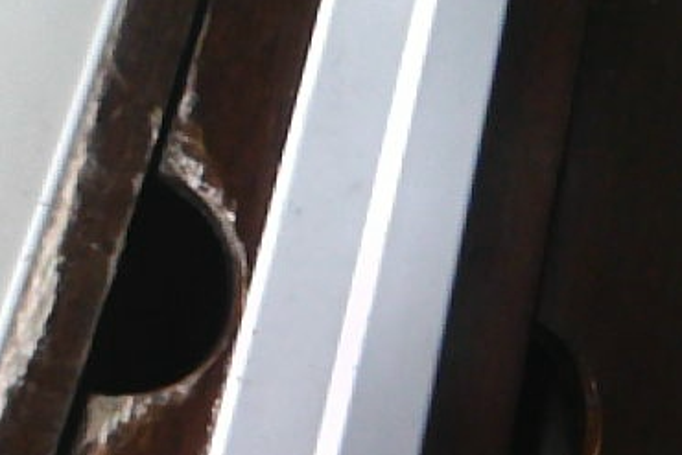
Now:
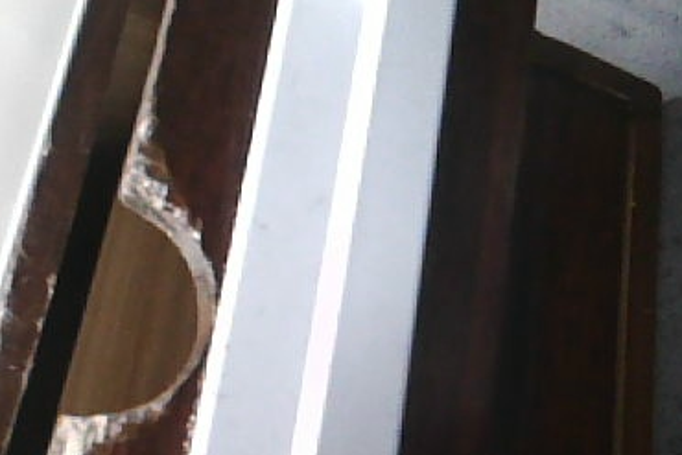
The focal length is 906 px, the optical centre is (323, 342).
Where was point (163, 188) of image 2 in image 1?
moved
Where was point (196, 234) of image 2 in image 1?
moved
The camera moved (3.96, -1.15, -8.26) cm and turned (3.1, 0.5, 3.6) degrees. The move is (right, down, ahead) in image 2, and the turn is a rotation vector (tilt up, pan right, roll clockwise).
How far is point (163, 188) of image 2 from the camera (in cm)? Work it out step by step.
Same point in image 1: it moved, so can't triangulate
Depth ≈ 15.8 cm
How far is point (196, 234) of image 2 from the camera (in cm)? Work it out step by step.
Same point in image 1: it moved, so can't triangulate
Depth ≈ 15.7 cm
